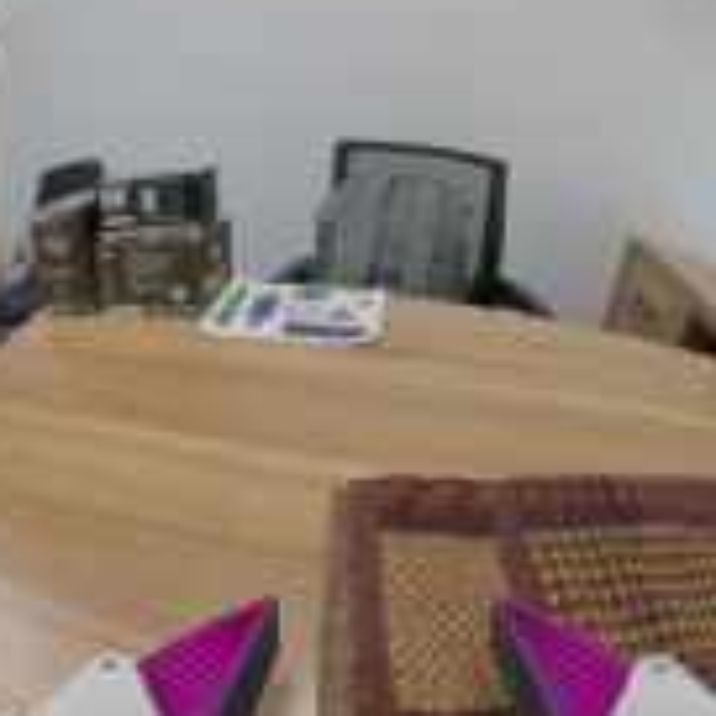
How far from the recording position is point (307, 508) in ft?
0.96

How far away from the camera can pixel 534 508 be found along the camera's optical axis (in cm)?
27.6

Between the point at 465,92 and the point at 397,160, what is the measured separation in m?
0.58

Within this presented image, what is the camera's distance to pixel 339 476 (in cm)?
31.9

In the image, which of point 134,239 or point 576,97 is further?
point 576,97

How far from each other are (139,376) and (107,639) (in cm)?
26.2

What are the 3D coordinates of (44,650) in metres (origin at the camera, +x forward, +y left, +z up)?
(0.178, 0.191, -0.158)

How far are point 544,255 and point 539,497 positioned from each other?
1.50 meters

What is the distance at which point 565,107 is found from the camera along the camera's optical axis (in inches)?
51.11

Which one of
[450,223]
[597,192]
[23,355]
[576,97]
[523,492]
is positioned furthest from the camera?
[597,192]

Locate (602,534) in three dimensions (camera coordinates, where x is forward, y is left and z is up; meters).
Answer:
(0.255, -0.161, -0.111)

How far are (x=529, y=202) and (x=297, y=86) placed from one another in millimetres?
896

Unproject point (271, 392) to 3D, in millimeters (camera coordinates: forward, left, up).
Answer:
(397, 76, -28)

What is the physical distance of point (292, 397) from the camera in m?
0.39

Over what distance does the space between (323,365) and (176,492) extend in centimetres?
19.1

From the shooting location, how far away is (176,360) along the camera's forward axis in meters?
0.43

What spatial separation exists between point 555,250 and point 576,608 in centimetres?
158.0

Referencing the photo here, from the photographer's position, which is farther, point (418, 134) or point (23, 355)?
point (418, 134)

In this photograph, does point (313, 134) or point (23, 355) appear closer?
point (23, 355)

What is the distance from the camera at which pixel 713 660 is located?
0.17 meters

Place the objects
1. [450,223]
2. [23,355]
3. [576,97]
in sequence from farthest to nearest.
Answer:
[576,97] → [450,223] → [23,355]

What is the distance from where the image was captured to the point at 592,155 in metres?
1.37

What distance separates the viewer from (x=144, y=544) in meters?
0.26
